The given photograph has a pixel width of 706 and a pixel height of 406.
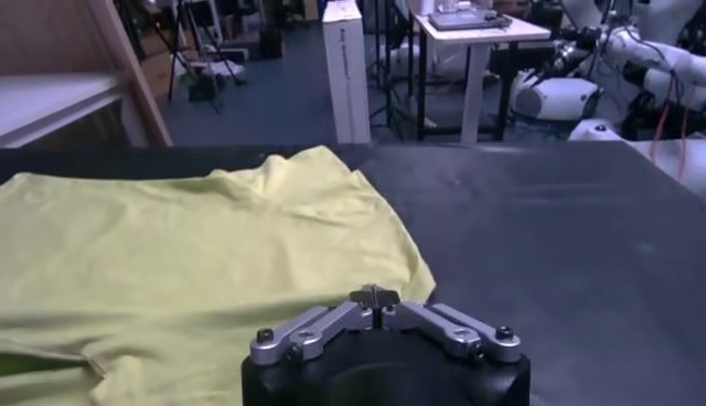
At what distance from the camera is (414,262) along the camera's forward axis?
0.33 m

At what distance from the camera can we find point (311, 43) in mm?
5504

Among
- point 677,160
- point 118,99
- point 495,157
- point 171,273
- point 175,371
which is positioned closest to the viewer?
point 175,371

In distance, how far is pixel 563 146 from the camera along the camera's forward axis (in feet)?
1.69

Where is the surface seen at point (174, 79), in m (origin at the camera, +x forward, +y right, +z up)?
(4.008, -2.000, 1.442)

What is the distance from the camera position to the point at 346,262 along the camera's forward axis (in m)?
0.35

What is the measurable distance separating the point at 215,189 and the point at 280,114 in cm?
273.7

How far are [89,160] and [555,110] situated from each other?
2.63m

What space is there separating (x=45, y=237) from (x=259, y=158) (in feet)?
0.90

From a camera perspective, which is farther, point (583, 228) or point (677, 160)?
point (677, 160)

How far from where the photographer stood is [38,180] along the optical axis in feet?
1.72

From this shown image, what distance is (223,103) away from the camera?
3.42 metres

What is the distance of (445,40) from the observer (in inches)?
45.43

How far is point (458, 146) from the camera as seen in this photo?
20.88 inches

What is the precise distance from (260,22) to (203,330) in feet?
24.12

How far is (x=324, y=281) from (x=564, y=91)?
2643 mm

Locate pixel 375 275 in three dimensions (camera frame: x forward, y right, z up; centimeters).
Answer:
(32.8, 1.9, -5.9)

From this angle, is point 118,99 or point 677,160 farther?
point 677,160

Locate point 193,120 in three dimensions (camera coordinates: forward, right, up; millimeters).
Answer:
(3078, -1373, 758)

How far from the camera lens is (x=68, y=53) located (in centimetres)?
134.0

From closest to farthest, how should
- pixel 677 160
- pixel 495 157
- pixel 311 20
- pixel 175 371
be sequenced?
1. pixel 175 371
2. pixel 495 157
3. pixel 677 160
4. pixel 311 20

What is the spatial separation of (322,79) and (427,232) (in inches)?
148.02

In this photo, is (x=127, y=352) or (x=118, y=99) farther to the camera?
(x=118, y=99)
